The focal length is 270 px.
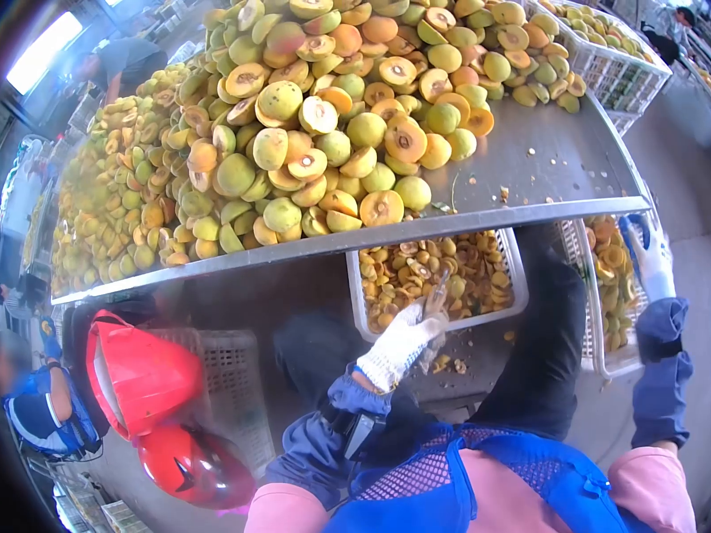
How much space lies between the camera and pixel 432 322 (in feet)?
1.10

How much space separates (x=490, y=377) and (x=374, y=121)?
0.72 m

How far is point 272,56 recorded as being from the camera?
338 millimetres

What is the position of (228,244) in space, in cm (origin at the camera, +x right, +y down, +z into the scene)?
(-21.8, -3.7, 43.1)

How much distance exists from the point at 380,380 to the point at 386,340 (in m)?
0.05

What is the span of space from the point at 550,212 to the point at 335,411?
42.6cm

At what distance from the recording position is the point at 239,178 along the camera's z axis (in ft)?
1.24

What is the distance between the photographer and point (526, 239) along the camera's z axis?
0.77m

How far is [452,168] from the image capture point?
1.490 feet

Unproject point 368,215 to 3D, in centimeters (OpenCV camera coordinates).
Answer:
(2.0, -7.9, 41.6)

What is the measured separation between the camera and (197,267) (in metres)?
0.45

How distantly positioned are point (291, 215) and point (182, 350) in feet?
1.69

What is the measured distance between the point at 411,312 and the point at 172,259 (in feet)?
1.48

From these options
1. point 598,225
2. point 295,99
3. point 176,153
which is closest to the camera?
point 295,99

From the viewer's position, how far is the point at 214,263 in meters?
0.44

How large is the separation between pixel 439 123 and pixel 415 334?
1.119 feet

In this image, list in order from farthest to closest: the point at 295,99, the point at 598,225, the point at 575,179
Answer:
1. the point at 598,225
2. the point at 575,179
3. the point at 295,99

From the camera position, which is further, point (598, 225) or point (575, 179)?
point (598, 225)

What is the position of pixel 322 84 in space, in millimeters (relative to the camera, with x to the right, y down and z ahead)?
(-64, -308, 389)

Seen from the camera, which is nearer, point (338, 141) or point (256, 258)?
point (338, 141)

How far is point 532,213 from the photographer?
13.45 inches

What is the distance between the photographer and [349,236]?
1.284 ft
